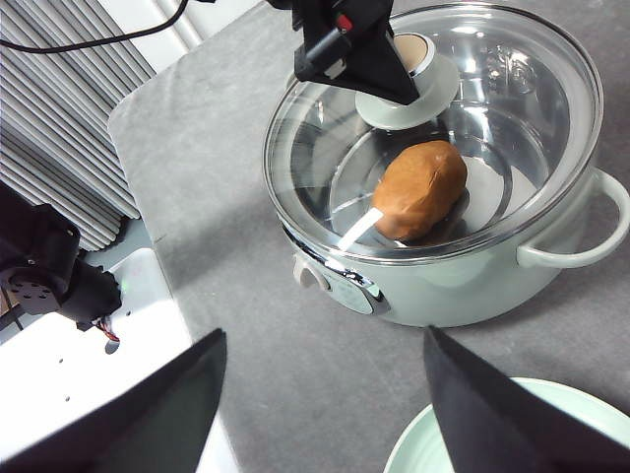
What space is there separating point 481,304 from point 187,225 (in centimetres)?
36.6

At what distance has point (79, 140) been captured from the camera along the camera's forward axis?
1392 mm

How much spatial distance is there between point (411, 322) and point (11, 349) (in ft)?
1.635

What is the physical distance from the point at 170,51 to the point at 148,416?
1.461 m

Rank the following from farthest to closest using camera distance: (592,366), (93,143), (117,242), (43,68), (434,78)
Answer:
(117,242) > (93,143) > (43,68) > (592,366) > (434,78)

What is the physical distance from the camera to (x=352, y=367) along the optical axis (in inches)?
15.39

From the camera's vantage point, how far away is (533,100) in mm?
345

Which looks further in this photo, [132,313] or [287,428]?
[132,313]

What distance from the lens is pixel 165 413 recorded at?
8.5 centimetres

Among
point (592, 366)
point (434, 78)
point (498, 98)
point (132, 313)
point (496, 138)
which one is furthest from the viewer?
point (132, 313)

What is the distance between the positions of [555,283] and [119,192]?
4.988 feet

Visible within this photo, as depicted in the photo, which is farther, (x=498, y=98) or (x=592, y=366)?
(x=498, y=98)

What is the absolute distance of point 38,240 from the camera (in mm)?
428

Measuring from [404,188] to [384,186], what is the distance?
0.018 m

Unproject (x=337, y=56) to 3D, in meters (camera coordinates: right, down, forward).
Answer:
(0.008, -0.105, 0.262)

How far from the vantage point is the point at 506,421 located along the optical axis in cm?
7.9

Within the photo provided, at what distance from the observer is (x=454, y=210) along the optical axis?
1.268ft

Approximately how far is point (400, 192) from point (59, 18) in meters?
1.237

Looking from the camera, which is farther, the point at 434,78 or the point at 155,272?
the point at 155,272

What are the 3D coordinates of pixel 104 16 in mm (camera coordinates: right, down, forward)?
(-604, -605, 1235)

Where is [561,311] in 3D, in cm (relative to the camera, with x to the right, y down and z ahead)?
(18.9, 6.1, 35.6)

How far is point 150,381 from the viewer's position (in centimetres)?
9.3

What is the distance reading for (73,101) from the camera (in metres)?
1.317
